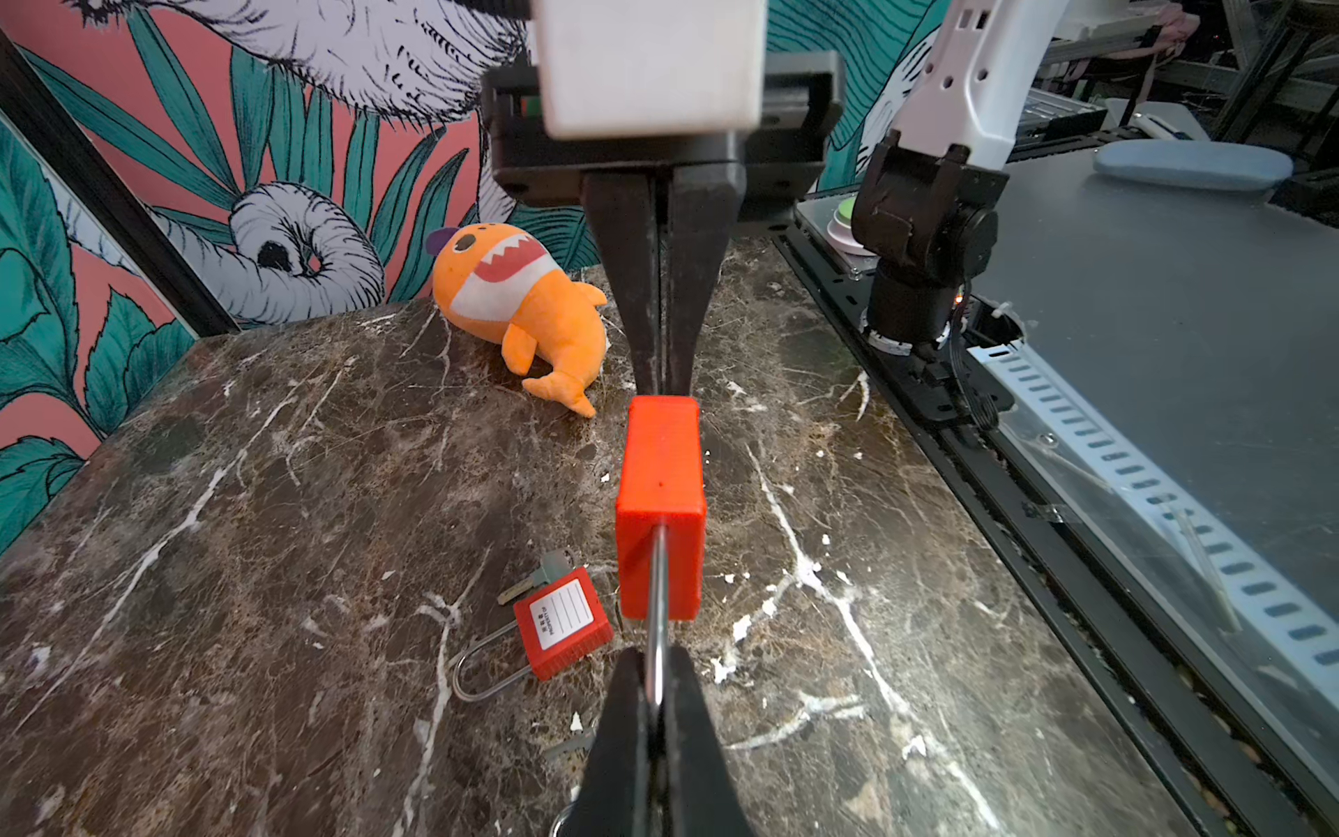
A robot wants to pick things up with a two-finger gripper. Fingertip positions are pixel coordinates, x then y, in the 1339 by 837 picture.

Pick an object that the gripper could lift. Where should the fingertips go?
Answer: [[511, 659], [617, 595]]

